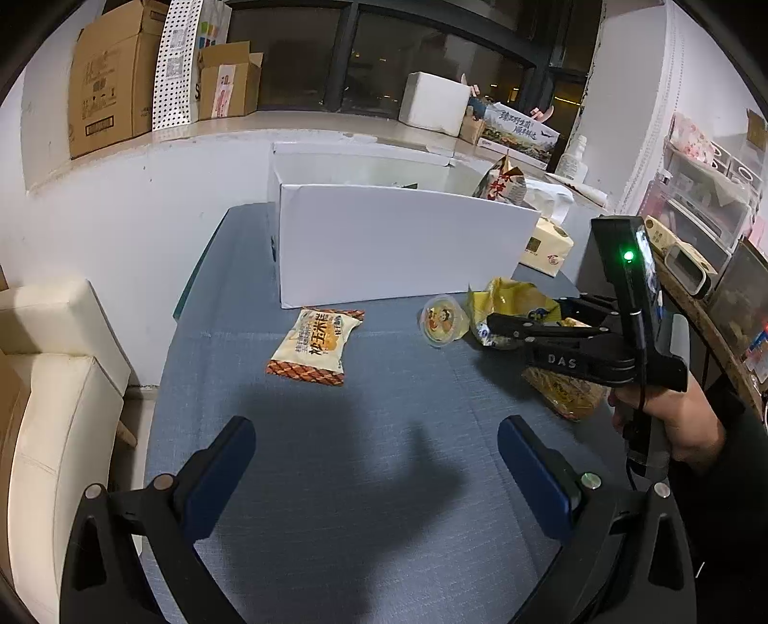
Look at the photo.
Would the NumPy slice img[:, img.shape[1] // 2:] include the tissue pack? yes
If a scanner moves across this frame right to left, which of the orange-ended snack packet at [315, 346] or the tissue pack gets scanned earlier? the tissue pack
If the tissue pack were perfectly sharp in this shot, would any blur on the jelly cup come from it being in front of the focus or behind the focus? in front of the focus
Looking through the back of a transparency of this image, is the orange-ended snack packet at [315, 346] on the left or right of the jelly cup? right
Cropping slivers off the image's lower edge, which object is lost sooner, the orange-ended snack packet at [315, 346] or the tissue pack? the orange-ended snack packet
